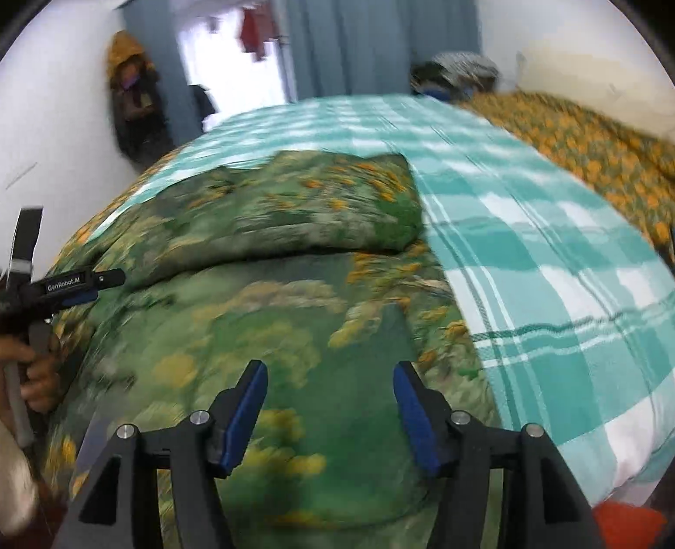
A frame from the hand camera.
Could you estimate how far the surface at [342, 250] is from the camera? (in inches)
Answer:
9.6in
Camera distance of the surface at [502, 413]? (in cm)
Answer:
13.4cm
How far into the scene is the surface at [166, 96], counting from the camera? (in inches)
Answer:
68.6in
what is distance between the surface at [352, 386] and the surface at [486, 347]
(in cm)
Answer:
11.0cm
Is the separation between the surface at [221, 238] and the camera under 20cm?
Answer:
no
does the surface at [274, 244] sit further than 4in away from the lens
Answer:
yes
